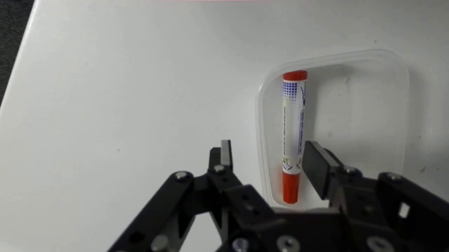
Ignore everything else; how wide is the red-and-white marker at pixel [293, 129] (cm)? 1.7 cm
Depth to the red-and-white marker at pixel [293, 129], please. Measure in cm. 23.2 cm
